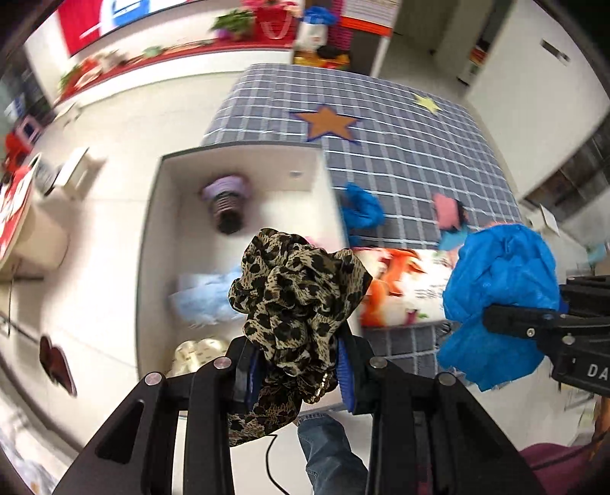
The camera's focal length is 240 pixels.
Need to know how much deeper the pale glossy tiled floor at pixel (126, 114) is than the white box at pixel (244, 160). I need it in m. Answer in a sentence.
The depth of the pale glossy tiled floor at pixel (126, 114) minus the depth of the white box at pixel (244, 160) comes out to 0.875 meters.

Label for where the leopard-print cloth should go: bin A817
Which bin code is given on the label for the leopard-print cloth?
The label gives bin A817.

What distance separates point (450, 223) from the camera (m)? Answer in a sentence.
Point (450, 223) sits 0.343 meters from the camera.

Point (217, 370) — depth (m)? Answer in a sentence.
In camera coordinates, point (217, 370) has a depth of 0.071 meters.

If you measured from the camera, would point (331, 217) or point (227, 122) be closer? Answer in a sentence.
Of the two, point (331, 217) and point (227, 122), the one nearest the camera is point (331, 217).

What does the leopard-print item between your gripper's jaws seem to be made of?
It seems to be made of soft fabric.

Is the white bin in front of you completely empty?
No, there are several items inside the bin.

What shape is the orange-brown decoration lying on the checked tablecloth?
A five-pointed star

